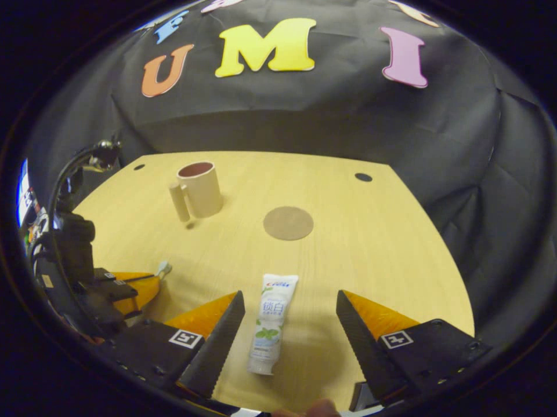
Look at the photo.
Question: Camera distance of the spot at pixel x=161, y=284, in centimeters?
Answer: Roughly 21.1 centimeters from the viewpoint.

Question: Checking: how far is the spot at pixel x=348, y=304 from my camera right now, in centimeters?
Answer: It's roughly 11.4 centimeters from the lens.

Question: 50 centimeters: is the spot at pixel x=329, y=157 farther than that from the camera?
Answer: Yep.

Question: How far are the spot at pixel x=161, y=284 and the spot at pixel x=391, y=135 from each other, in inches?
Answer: approx 28.9 inches

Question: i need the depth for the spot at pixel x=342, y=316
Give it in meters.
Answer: I'd estimate 0.120 meters.

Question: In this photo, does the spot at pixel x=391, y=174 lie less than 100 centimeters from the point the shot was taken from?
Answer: Yep.

